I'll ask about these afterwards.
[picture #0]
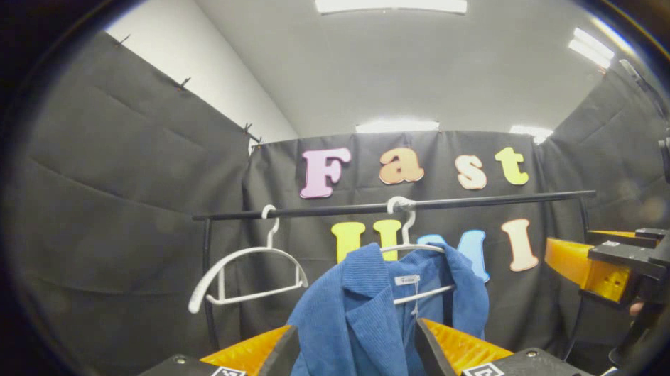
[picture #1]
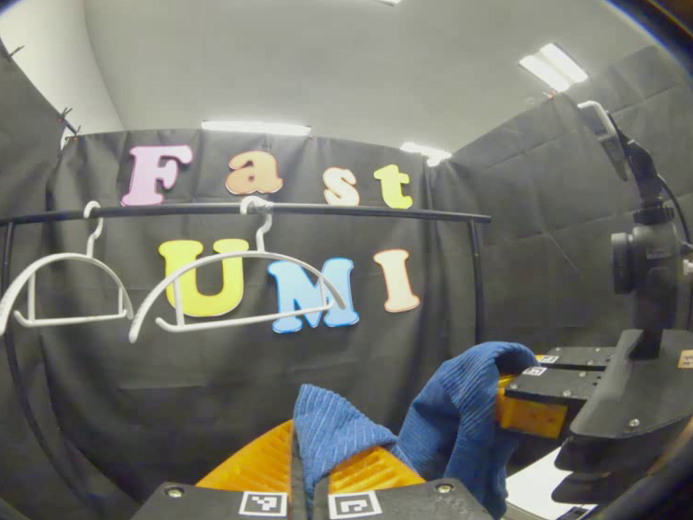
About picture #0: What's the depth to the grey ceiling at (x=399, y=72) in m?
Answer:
Looks like 2.25 m.
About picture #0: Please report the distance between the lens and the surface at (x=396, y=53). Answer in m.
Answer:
Roughly 2.00 m.
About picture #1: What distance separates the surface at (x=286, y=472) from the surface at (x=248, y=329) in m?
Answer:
Estimated: 1.02 m.
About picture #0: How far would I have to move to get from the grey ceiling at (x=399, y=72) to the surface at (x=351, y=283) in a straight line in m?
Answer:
It comes to 2.68 m.
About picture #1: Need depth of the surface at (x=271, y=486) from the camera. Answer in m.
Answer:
The surface at (x=271, y=486) sits about 0.07 m away.
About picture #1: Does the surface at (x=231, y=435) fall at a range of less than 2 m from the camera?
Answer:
yes
